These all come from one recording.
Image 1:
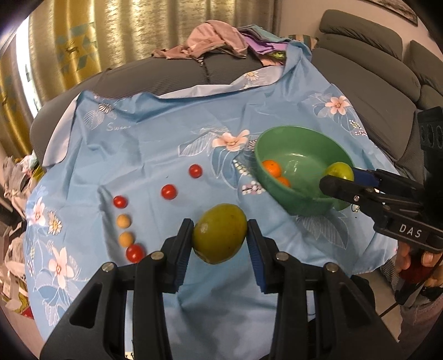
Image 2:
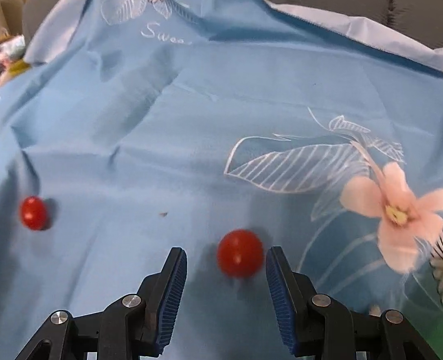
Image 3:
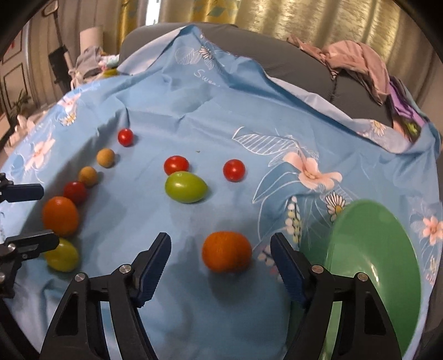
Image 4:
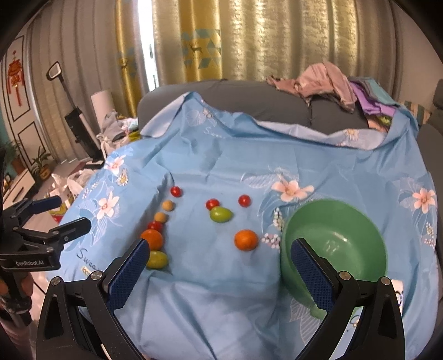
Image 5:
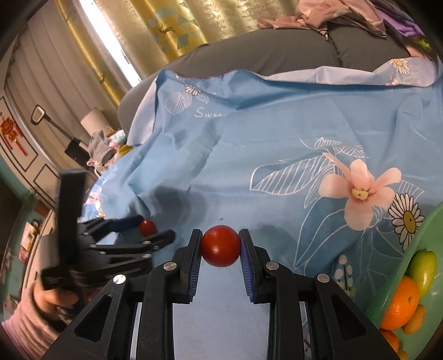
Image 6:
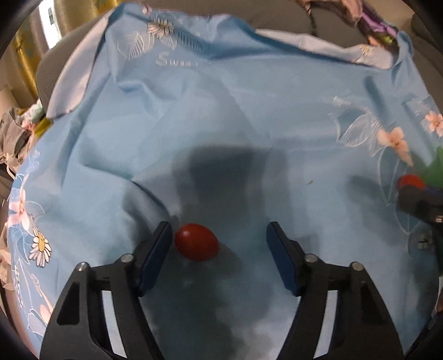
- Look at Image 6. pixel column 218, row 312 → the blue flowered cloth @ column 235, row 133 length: 5.4 inches
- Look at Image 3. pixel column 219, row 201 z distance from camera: 7.7 inches
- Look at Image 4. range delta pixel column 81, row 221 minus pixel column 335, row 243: -5.8 inches
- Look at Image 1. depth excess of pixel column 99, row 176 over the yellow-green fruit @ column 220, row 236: 9.1 inches
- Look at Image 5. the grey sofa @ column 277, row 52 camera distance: 11.9 inches
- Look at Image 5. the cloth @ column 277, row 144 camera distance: 9.7 inches
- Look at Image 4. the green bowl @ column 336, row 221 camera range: 11.4 inches
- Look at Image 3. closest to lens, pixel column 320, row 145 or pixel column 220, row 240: pixel column 220, row 240
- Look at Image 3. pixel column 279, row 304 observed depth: 4.1 inches
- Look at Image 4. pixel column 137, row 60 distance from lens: 30.3 inches
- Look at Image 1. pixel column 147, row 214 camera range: 11.4 inches
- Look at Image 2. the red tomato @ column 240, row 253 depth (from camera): 5.2 inches
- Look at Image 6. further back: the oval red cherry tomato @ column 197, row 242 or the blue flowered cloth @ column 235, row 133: the blue flowered cloth
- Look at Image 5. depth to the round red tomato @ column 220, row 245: 4.1 inches
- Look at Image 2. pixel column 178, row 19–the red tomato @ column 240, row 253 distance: 14.8 inches
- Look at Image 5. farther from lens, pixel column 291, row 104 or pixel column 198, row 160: pixel column 291, row 104
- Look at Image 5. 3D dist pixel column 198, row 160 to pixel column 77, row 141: 50.5 inches
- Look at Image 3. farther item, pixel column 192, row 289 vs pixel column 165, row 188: pixel column 165, row 188
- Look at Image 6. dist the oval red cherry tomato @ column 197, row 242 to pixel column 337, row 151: 6.2 inches
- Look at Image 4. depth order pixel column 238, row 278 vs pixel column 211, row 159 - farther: pixel column 211, row 159
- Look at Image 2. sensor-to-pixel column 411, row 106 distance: 9.3 inches
